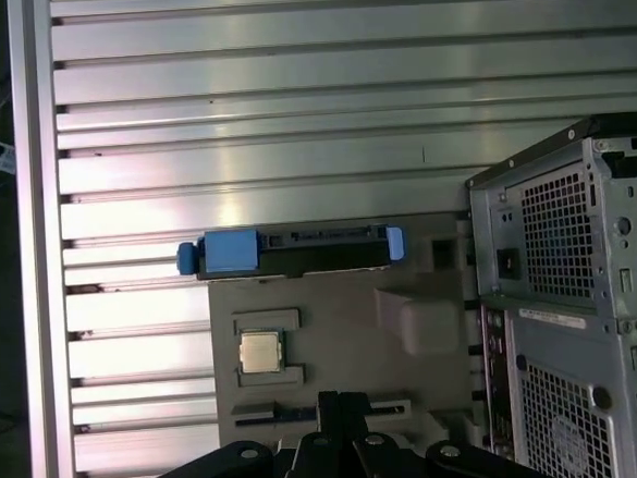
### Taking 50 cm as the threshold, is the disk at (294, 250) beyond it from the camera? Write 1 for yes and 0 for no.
0

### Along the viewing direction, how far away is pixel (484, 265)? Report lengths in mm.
Maybe 372 mm.

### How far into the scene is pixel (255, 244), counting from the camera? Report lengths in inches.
About 8.6 in.

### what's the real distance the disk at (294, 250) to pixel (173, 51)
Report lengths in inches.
Approximately 10.5 in.

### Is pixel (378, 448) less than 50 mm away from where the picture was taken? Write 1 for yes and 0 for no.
0

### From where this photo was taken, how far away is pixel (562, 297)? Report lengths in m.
Roughly 0.274 m from the viewpoint.

